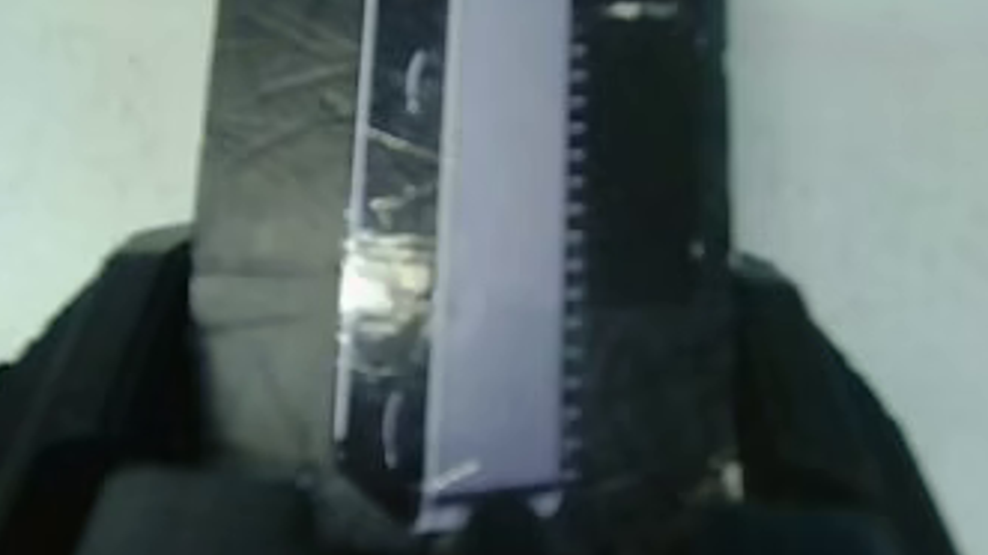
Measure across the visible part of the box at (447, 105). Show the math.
Real size ≈ 5.5 cm
Edge pixels: (211, 108), (724, 102)
Apparent size = √((724 - 211)² + (108 - 102)²) = 513 px
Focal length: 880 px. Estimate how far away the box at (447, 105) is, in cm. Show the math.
Depth = focal length × real size / apparent size = 880 × 5.5 / 513 = 9.4 cm
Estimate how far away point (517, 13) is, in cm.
9.6
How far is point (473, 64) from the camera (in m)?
0.095
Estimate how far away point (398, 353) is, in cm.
8.8
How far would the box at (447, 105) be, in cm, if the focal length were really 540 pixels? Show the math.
Depth = focal length × real size / apparent size = 540 × 5.5 / 513 = 5.8 cm
